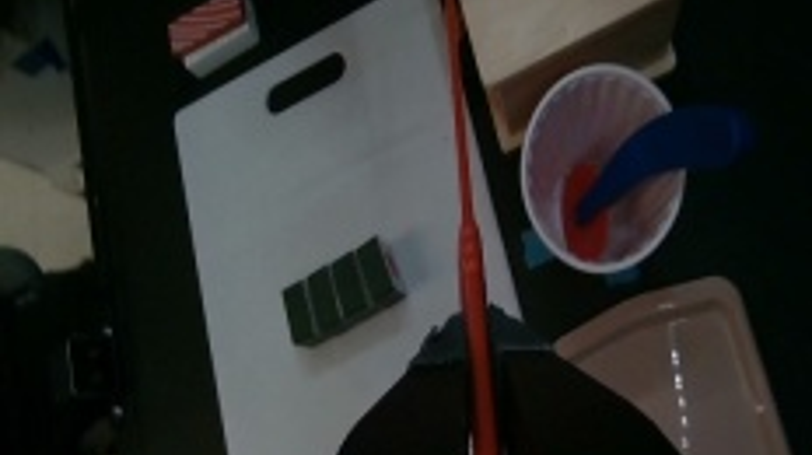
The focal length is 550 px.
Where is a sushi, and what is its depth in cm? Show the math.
Pixel: (348, 295)
Edge pixels: (289, 321), (394, 265)
Apparent size = √((394 − 289)² + (321 − 265)²) = 119 px
Physical size ≈ 9.5 cm
Distance from the camera = focal length × physical size ÷ apparent size = 550 × 9.5 ÷ 119 = 43.9 cm
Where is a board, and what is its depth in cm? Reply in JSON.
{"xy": [316, 162], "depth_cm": 50.9}
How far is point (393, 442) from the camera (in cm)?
8.5
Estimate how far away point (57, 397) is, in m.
0.495
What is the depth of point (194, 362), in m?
0.509
